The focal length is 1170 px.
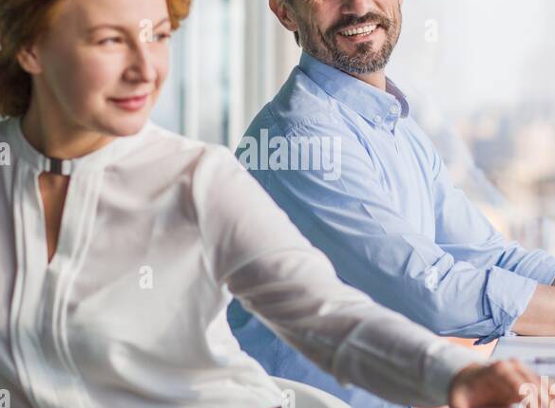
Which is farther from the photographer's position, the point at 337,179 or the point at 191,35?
the point at 191,35

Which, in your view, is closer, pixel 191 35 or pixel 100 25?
pixel 100 25

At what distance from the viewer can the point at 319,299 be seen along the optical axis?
1.13 meters

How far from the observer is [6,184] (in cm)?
128

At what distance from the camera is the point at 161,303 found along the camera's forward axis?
1.22 m

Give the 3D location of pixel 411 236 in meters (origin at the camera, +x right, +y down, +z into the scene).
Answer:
(0.19, 0.05, 1.61)

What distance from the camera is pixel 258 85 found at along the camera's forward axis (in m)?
3.49

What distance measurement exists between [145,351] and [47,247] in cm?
16

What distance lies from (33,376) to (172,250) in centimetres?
19

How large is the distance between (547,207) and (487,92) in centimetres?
41

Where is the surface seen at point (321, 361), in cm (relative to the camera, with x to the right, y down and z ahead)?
(4, 15, 114)

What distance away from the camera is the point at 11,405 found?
4.05 feet

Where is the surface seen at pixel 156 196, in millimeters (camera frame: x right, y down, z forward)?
(-128, -8, 1238)

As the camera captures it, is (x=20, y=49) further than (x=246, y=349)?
No

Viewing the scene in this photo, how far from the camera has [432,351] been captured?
1043 mm

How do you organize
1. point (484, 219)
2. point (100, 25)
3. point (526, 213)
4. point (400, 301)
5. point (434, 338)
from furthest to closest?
point (526, 213), point (484, 219), point (400, 301), point (100, 25), point (434, 338)

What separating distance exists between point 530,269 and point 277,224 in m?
0.86

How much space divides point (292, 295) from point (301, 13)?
920mm

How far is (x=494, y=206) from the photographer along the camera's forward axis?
3.05m

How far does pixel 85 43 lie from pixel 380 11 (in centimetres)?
80

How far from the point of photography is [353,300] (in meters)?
1.13

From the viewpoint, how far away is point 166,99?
2.84 m

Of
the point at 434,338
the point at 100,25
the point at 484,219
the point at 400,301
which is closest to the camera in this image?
the point at 434,338
